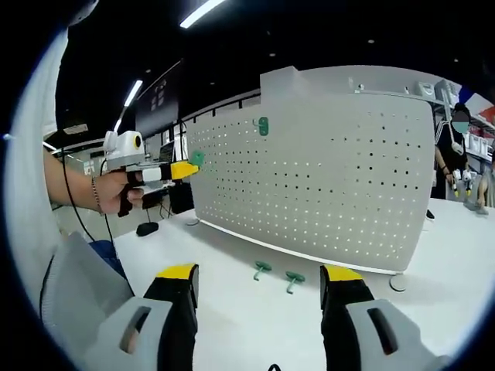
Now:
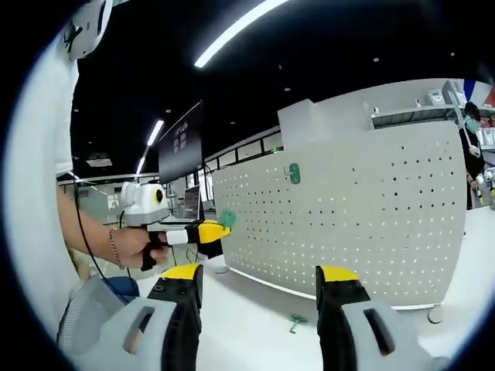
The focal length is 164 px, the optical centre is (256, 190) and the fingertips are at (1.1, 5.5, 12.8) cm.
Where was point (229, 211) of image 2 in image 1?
[198, 152]
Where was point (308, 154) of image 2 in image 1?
[279, 109]
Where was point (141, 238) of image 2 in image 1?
[120, 180]
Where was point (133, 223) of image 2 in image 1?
[113, 167]
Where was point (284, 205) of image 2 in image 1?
[252, 159]
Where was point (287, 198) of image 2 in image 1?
[255, 151]
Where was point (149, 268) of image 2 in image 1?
[125, 214]
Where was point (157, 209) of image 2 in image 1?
[135, 153]
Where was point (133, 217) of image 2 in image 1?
[114, 161]
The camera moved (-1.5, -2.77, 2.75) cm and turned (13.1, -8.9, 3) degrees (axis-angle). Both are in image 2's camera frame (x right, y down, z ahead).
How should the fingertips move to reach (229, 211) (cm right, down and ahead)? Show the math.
In image 1: (198, 152)
Lens distortion: too large to triangulate
Estimated depth ≈ 25.2 cm
Right of the camera ≈ -4.2 cm
Down from the camera ≈ 3.4 cm
Offset = (right, down, depth) − fingertips = (-4.2, 3.4, 25.2) − (1.1, 5.5, 12.8) = (-5.3, -2.1, 12.4) cm
Is that point where the fingertips would close? no
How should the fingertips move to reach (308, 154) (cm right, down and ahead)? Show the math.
In image 1: (279, 109)
Lens distortion: too large to triangulate
Estimated depth ≈ 32.4 cm
Right of the camera ≈ 10.8 cm
Down from the camera ≈ -7.5 cm
Offset = (right, down, depth) − fingertips = (10.8, -7.5, 32.4) − (1.1, 5.5, 12.8) = (9.7, -13.0, 19.6) cm
Is that point where the fingertips would close? no
